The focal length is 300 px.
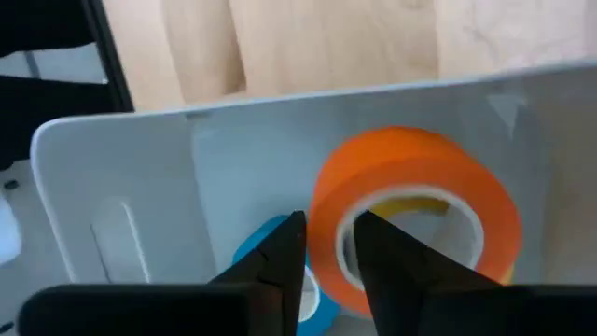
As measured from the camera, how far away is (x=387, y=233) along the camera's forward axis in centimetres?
8.3

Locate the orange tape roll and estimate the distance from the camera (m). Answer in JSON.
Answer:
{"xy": [409, 202], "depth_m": 0.102}

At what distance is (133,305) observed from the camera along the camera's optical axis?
0.035m

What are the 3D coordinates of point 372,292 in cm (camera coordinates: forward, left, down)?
(8.7, -2.1, 3.5)

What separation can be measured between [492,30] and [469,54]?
1.1 centimetres

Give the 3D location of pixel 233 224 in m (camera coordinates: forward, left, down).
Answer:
(0.196, 0.043, 0.035)

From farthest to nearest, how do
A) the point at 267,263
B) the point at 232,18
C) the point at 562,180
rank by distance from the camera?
1. the point at 232,18
2. the point at 562,180
3. the point at 267,263

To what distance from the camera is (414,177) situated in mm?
90

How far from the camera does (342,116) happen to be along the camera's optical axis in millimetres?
148

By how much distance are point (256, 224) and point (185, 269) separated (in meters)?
0.051

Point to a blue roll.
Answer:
(322, 315)

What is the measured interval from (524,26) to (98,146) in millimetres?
179

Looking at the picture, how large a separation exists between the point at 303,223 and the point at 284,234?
1.1cm

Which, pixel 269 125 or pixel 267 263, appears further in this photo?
pixel 269 125

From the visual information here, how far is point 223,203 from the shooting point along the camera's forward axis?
196 millimetres

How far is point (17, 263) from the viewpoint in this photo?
78.49 inches

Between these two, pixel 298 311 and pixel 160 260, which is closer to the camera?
pixel 298 311

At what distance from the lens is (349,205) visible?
0.095 metres

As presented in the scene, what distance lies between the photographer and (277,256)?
0.229 ft
